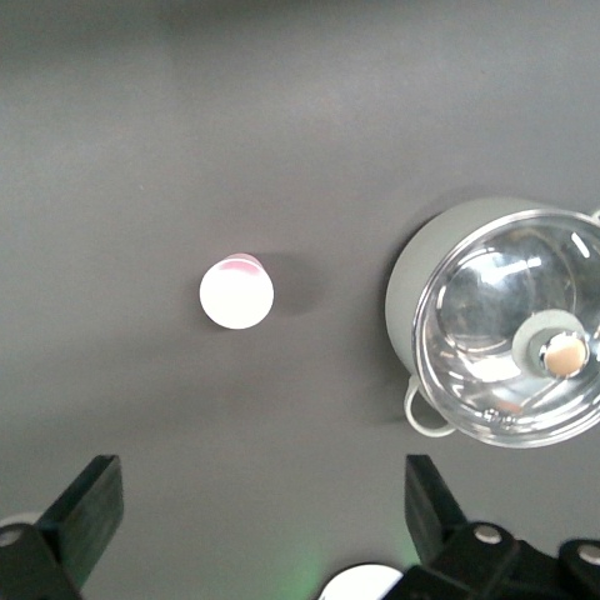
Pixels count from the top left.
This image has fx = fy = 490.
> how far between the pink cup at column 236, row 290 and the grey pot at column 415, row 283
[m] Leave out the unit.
0.184
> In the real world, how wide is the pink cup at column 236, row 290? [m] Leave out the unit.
0.076
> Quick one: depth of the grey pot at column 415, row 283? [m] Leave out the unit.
0.495
